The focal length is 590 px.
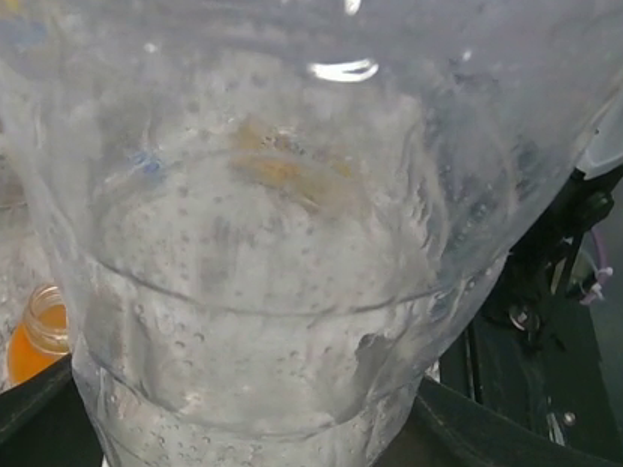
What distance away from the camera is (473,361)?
516mm

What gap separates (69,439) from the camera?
10.7cm

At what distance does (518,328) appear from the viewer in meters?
0.546

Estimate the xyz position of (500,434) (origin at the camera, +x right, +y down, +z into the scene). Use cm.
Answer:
(2.7, 2.9, 8.6)

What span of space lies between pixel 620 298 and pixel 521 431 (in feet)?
1.993

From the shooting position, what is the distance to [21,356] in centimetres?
30.4

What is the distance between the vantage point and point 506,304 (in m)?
0.559

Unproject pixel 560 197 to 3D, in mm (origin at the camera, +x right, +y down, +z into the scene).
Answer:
(209, -29, 517)

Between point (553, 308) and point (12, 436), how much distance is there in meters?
0.572

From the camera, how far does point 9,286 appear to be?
0.365 m

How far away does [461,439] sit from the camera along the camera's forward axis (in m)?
0.084

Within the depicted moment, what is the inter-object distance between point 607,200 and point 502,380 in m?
0.171

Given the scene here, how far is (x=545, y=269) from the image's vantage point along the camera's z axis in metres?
0.590

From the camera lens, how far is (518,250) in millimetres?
577

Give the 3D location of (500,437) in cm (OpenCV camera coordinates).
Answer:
(2.7, 2.9, 8.5)
